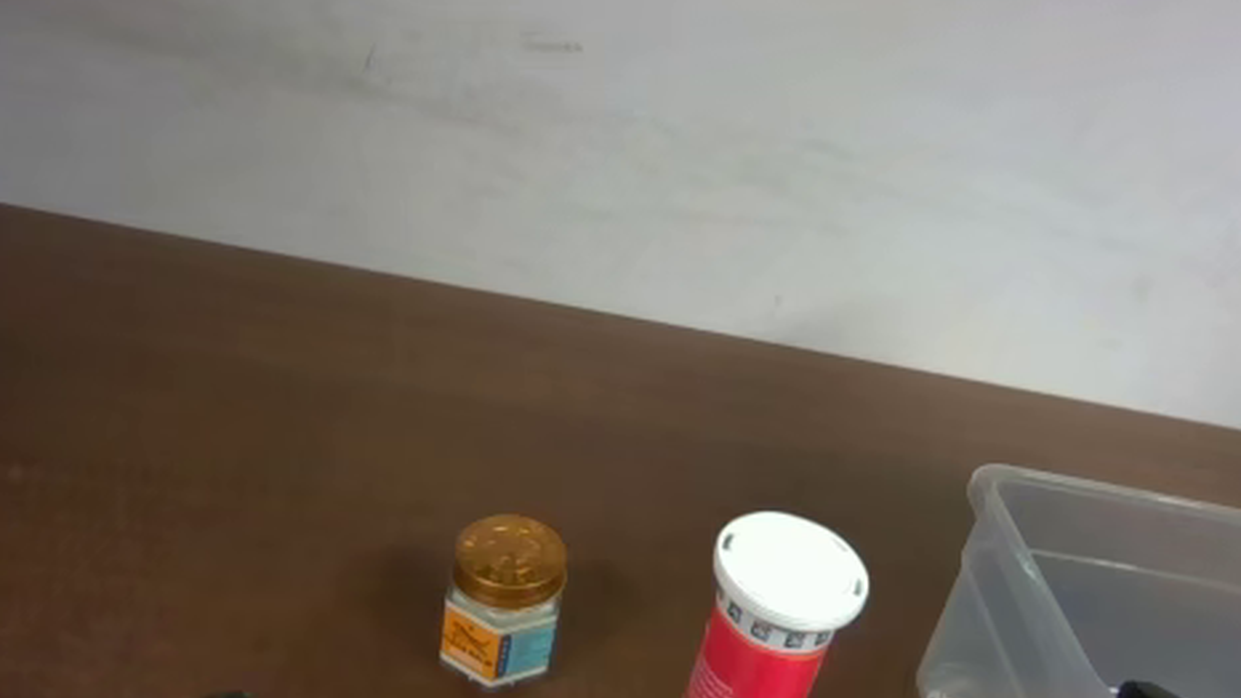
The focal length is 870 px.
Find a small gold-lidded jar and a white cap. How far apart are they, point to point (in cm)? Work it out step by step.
Small gold-lidded jar: pixel (509, 550), depth ~ 29.8 cm
White cap: pixel (786, 568), depth ~ 18.0 cm
Difference in the image plane ~ 8.3 cm
Depth difference = 29.8 - 18.0 = 11.8 cm
Distance = sqrt(difference in the image plane**2 + depth difference**2) = sqrt(8.3**2 + 11.8**2) = 14.4 cm
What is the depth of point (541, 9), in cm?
52.7
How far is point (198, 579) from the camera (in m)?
0.328
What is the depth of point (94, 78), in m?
0.529
